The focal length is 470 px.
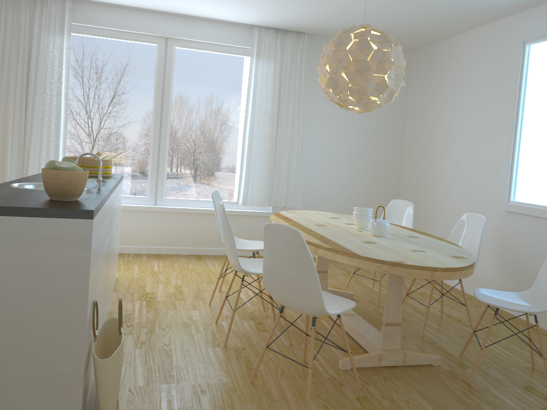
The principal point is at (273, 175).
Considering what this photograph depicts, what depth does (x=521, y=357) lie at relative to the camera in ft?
10.5

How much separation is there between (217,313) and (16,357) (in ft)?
5.92

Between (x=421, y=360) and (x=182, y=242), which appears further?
(x=182, y=242)

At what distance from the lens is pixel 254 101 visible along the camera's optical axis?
556 cm

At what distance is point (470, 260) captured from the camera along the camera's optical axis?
2.69 metres

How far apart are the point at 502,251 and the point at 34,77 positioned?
492cm

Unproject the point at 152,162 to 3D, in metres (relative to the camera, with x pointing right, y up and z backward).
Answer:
(-1.38, 0.15, -5.39)

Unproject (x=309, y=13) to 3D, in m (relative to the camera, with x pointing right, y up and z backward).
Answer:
(0.37, 1.65, -4.84)

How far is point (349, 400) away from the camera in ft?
8.02

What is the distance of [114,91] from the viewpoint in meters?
5.27

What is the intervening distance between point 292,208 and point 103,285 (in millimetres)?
3244

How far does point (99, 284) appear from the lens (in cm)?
250

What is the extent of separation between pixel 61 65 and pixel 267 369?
3.87m

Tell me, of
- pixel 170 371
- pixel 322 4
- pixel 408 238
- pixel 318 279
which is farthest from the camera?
pixel 322 4

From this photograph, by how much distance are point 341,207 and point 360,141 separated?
0.87 metres

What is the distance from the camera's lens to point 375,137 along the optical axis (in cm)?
601

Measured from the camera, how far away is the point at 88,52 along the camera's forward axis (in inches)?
204

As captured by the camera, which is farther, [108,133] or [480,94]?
[108,133]

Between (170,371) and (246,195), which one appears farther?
(246,195)

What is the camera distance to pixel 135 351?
2832 millimetres

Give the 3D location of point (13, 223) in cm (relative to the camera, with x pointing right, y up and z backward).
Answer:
(-104, -20, -189)

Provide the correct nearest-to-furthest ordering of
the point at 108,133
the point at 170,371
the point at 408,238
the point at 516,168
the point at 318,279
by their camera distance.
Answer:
1. the point at 318,279
2. the point at 170,371
3. the point at 408,238
4. the point at 516,168
5. the point at 108,133

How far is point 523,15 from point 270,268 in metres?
3.49
